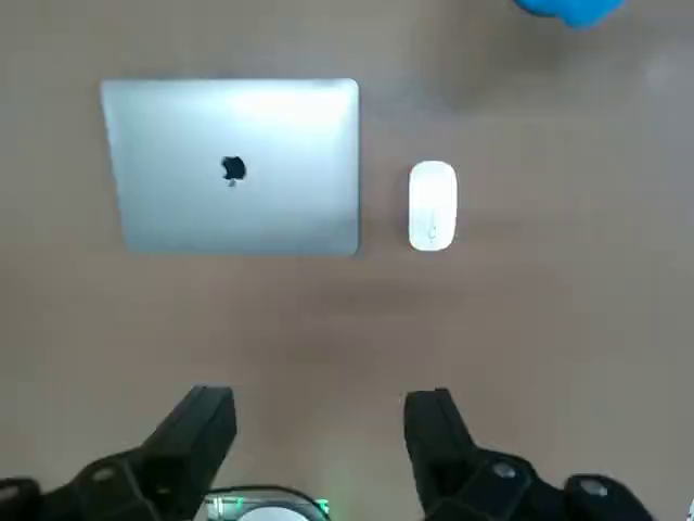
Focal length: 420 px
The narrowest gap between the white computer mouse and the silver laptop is 6 cm.
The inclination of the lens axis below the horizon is 74 deg.
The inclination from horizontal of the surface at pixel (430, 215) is 1 deg.
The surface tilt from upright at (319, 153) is 90 deg.
